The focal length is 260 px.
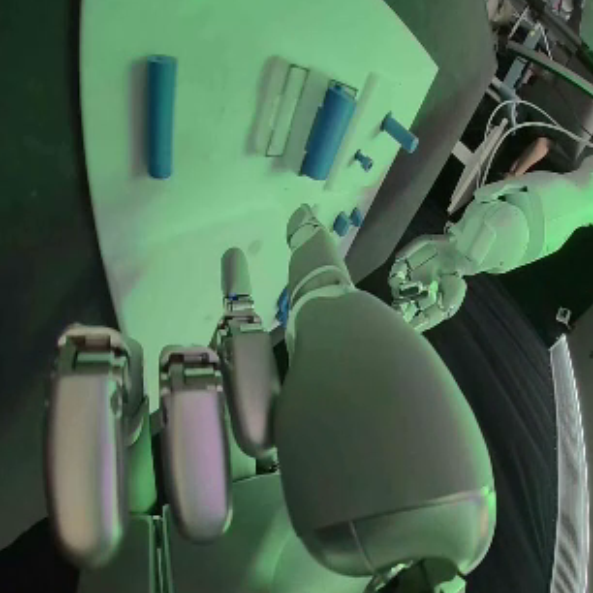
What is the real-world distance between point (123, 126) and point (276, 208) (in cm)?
15.2

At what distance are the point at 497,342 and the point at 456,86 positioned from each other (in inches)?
69.04

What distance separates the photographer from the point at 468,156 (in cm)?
135.3

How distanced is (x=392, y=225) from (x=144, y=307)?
573 millimetres

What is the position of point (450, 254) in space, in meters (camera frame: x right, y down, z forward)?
(0.232, -0.053, 0.356)

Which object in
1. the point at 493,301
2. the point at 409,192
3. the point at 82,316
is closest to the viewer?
the point at 82,316

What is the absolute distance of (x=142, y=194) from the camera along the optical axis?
136mm

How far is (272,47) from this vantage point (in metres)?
0.134

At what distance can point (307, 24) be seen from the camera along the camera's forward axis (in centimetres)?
13.8

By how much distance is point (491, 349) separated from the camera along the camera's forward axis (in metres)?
1.463

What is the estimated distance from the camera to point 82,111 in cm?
8.6

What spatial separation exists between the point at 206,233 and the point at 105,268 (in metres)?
0.078

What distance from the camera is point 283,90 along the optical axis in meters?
0.150

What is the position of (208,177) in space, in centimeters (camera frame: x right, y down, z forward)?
(-5.9, -6.5, 16.6)

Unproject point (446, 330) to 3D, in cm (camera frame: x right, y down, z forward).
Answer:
(84.5, 14.2, 133.3)

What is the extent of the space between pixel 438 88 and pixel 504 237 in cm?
20.4

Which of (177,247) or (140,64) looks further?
(177,247)

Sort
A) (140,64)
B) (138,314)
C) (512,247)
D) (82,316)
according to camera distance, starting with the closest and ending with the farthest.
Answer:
(140,64) → (82,316) → (138,314) → (512,247)

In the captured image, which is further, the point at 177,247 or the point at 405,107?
the point at 405,107

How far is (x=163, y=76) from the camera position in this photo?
0.094 metres

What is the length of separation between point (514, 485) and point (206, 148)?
5.412 ft

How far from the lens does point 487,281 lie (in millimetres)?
2045

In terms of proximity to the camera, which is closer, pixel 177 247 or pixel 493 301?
pixel 177 247
